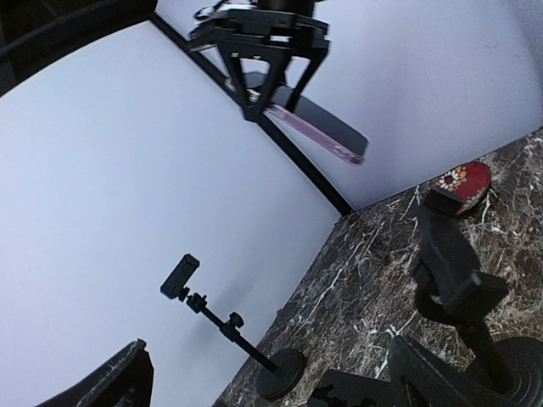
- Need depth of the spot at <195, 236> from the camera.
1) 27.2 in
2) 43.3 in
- 1
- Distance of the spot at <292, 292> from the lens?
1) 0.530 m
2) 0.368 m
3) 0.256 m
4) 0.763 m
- 4
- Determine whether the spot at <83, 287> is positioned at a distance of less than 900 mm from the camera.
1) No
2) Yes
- 2
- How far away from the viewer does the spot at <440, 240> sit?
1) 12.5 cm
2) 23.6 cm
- 1
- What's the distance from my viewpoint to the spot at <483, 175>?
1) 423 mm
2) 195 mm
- 1
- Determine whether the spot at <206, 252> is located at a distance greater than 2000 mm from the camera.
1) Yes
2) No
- 2
